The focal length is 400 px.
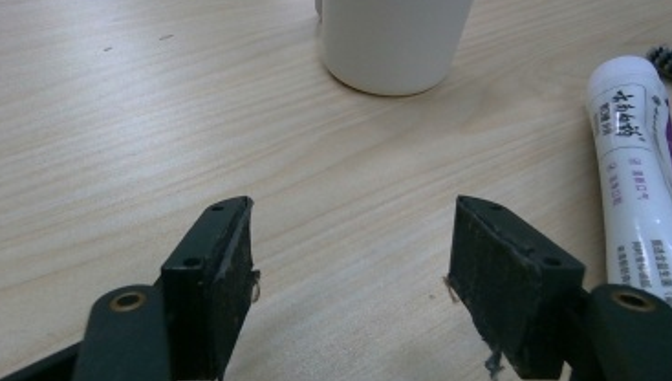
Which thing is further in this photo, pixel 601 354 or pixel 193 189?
pixel 193 189

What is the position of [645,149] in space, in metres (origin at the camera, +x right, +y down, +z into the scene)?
(0.105, -0.014, 0.138)

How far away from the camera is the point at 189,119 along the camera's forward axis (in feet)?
0.565

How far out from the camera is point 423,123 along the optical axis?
0.609 ft

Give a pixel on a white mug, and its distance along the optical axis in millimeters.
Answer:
(396,32), 172 millimeters

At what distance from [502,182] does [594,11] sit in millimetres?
226

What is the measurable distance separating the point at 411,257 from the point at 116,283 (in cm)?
9.2

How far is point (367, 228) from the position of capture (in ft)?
0.454

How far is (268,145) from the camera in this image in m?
0.164

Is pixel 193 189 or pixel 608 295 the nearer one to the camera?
pixel 608 295

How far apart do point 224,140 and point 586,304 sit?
13.8 cm

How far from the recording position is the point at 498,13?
0.288 m

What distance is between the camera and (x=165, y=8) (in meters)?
0.253

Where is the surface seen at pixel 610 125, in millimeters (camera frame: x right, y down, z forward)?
(104, -25, 154)

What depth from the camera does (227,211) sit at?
0.087 m

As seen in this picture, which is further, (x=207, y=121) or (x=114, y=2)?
(x=114, y=2)

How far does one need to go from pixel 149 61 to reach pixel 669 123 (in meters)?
0.238

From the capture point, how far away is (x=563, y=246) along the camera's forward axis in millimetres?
141

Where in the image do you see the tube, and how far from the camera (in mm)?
(647, 169), 130 mm
